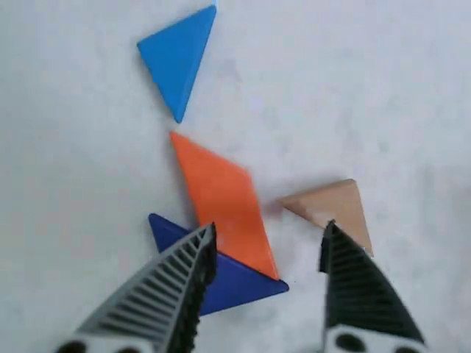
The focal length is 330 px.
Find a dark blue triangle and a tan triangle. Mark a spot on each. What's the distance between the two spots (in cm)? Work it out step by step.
Dark blue triangle: pixel (235, 283), depth ≈ 14.2 cm
Tan triangle: pixel (335, 206), depth ≈ 13.8 cm
Difference across the image ≈ 5.3 cm
Depth difference = 14.2 − 13.8 = 0.4 cm
Distance = √(difference across the image² + depth difference²) = √(5.3² + 0.4²) = 5.3 cm
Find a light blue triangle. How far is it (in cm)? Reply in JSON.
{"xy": [180, 55], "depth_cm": 12.7}
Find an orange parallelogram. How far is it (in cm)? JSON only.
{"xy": [221, 198], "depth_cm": 13.8}
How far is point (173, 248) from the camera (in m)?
0.109
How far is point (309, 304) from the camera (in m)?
0.149
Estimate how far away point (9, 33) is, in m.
0.132
